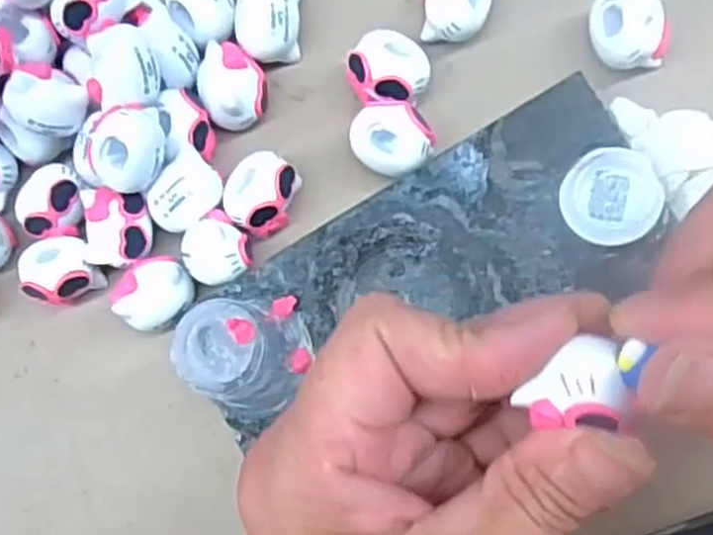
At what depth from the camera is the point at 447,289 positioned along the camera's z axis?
24.4cm

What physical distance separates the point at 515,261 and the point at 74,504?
0.167m

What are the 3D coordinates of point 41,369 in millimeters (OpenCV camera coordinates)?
(-113, 37, 273)

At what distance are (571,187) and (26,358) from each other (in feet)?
0.632

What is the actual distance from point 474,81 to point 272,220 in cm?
8.4

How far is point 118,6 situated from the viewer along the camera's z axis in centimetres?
26.6

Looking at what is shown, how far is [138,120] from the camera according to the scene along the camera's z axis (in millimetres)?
249

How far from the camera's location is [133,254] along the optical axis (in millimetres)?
259

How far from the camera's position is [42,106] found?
259mm

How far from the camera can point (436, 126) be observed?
0.275 metres

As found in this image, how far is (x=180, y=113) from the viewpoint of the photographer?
0.266 m

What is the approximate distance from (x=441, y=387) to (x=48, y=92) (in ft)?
0.566

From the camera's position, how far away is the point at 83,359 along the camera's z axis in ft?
0.890

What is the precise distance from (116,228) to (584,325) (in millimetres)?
158

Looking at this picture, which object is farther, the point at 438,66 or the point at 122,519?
the point at 438,66

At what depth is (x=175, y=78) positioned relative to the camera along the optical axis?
0.885ft

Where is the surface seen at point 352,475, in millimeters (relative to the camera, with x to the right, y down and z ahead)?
(-1, 43, 159)

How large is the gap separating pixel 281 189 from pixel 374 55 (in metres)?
0.051

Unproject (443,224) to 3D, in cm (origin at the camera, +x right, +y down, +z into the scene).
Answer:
(2.6, -1.2, 24.8)
